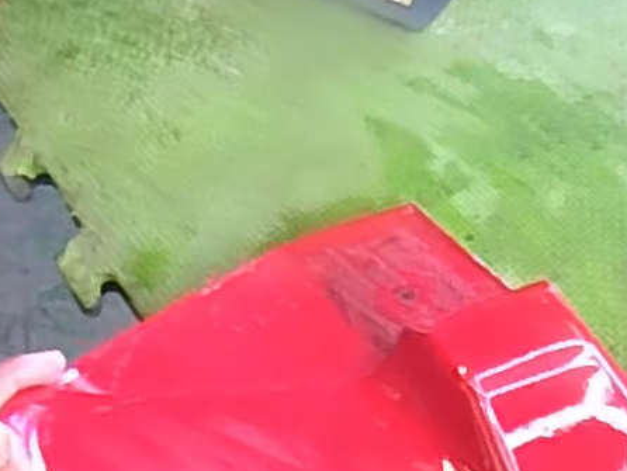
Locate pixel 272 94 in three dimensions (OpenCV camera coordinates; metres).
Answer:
(-0.024, -0.080, 0.549)

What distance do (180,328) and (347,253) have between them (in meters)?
0.090

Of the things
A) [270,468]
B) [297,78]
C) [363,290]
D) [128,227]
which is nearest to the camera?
[270,468]

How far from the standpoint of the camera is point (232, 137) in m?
0.534

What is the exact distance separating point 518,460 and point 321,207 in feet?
0.621

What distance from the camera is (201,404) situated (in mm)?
363

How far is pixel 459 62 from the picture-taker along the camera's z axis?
55.5 centimetres

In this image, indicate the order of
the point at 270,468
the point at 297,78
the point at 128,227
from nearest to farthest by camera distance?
the point at 270,468 → the point at 128,227 → the point at 297,78

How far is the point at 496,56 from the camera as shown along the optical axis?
0.560 meters

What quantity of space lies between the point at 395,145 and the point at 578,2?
0.167 metres

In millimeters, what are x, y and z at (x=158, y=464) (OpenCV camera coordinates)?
(-53, 78, 341)

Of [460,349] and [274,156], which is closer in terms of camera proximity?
[460,349]

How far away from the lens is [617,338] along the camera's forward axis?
0.454 meters

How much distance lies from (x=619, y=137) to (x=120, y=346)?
0.964 ft

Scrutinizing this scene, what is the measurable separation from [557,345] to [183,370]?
0.502 ft

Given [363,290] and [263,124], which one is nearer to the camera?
[363,290]

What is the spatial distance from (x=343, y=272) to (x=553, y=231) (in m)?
0.115

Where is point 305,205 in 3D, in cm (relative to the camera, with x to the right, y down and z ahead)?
(-0.4, -1.5, 50.6)

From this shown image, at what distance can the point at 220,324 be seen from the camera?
1.407 feet

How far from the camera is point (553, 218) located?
495mm

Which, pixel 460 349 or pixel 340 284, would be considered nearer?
pixel 460 349

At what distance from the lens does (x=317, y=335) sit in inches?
17.05

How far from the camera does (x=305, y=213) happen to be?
50.2 cm
